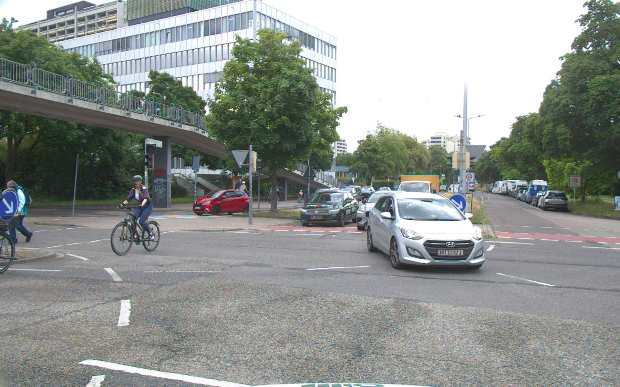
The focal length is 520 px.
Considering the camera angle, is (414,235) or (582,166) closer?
(414,235)

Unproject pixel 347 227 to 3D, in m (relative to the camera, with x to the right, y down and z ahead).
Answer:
(1.30, 1.42, 21.04)

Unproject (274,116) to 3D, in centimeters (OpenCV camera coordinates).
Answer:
(-192, -334, 2459)

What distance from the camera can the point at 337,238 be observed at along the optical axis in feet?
53.3

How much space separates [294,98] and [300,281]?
16.4 meters

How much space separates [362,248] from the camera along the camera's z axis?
538 inches

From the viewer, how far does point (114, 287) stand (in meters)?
8.02

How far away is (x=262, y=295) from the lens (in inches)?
290

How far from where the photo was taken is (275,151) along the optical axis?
92.2ft

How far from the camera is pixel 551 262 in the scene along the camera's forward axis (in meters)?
11.5

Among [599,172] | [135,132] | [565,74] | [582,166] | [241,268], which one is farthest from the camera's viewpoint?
[582,166]

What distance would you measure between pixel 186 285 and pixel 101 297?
4.29 ft

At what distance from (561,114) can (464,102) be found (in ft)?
51.9

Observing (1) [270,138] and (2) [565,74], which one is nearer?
(1) [270,138]

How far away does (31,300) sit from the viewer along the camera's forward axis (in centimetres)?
700

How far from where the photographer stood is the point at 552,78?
39215 millimetres

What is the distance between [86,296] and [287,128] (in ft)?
62.2

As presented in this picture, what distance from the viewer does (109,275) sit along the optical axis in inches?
352

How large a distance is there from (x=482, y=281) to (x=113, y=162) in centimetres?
3795

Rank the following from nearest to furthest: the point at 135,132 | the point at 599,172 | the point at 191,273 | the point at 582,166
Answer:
the point at 191,273
the point at 135,132
the point at 599,172
the point at 582,166

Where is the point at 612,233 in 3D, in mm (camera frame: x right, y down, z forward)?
(11210, 1557, 19672)

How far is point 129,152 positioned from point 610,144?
3580cm

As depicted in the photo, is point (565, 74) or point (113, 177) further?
point (113, 177)
